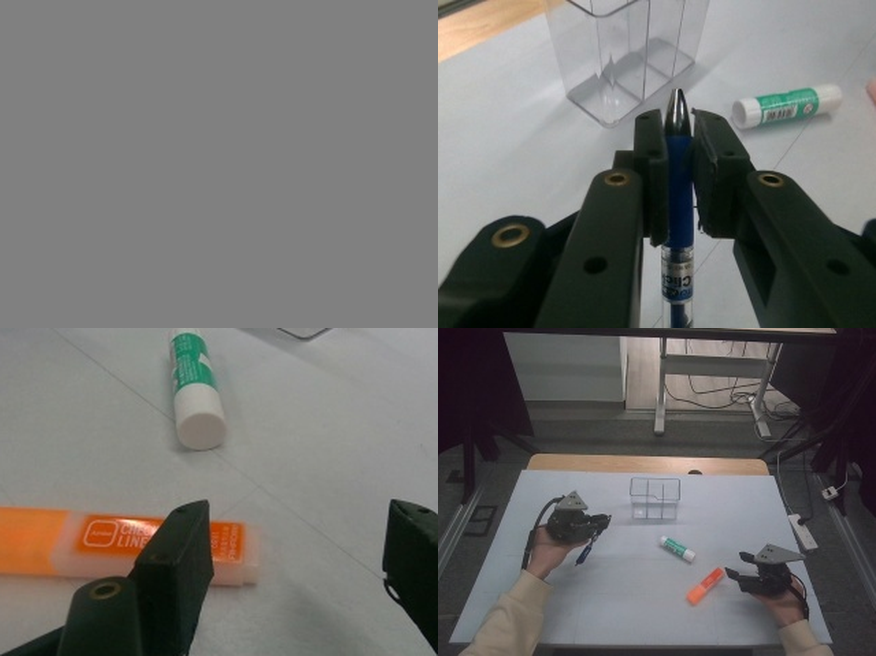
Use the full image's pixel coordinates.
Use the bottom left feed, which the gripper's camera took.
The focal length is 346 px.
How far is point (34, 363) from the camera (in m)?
0.237
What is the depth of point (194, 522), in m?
0.085
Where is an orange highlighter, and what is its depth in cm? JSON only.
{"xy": [57, 544], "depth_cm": 13.2}
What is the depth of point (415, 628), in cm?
13.5
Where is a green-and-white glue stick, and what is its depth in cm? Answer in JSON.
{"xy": [194, 384], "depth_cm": 18.4}
